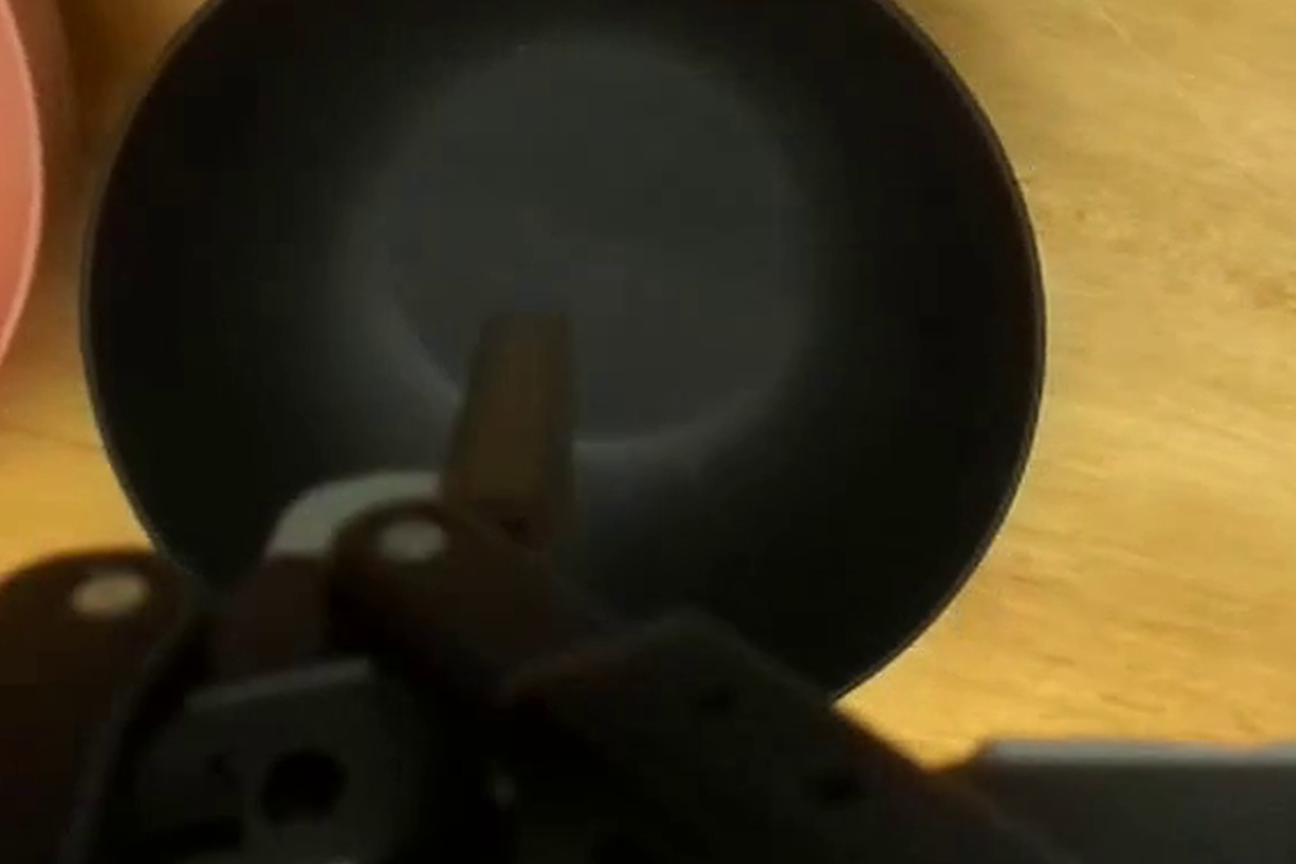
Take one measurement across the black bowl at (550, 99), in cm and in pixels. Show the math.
Physical span ≈ 17.3 cm
Edge pixels: (108, 179), (1042, 334)
Span in pixels = √((1042 − 108)² + (334 − 179)²) = 947 px
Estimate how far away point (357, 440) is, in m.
0.358
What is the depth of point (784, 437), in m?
0.362
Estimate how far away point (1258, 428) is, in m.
0.371
